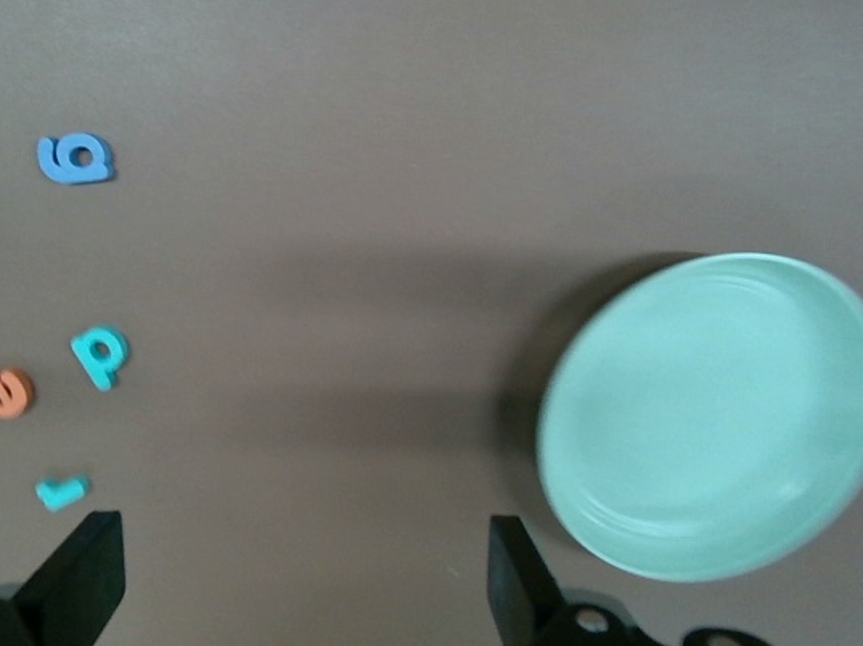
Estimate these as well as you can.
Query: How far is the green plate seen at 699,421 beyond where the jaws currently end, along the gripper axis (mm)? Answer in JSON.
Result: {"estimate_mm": 196}
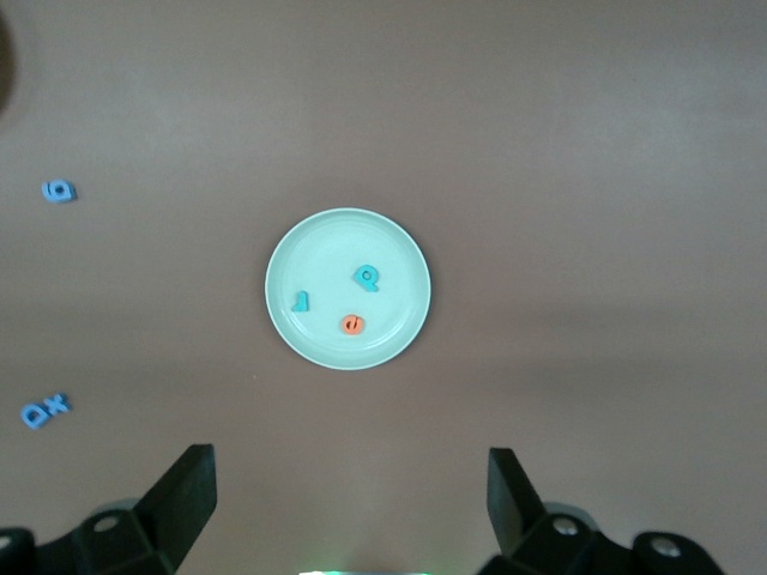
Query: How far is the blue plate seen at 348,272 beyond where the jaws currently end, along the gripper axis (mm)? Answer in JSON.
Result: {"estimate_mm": 415}
